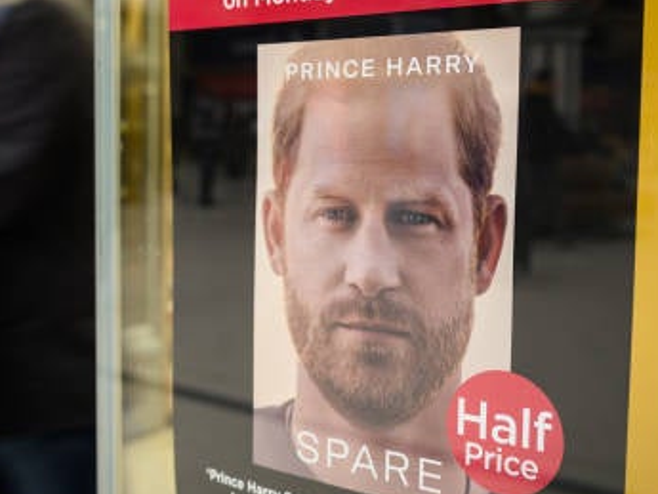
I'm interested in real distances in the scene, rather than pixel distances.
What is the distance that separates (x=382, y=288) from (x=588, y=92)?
37cm

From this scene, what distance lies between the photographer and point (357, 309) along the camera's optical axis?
125 cm

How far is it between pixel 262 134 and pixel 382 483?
51 centimetres

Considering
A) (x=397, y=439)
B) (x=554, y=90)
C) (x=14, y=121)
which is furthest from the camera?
(x=14, y=121)

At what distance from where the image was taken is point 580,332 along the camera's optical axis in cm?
108

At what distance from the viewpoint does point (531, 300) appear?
1099 millimetres

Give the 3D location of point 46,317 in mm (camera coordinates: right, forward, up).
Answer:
(-509, 1628, -128)

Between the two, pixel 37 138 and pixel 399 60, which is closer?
pixel 399 60

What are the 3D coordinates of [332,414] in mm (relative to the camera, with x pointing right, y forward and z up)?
(4, 1297, -234)

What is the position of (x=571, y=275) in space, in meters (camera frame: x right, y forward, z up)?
(0.27, 1.07, -0.03)

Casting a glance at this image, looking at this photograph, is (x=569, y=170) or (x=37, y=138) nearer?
(x=569, y=170)

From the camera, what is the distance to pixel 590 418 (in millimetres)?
1091

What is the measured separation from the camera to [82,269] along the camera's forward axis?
1.67m

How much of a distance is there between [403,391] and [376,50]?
449 millimetres

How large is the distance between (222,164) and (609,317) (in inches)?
23.5

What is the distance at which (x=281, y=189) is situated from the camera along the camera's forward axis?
129 cm

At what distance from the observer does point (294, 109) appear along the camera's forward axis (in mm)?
1265

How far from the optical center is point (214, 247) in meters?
1.38

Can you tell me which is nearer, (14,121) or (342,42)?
(342,42)

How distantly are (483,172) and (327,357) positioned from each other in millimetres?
351

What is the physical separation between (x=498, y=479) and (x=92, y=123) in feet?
3.11

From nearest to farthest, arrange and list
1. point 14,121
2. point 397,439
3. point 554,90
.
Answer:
1. point 554,90
2. point 397,439
3. point 14,121

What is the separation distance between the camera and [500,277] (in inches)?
44.2
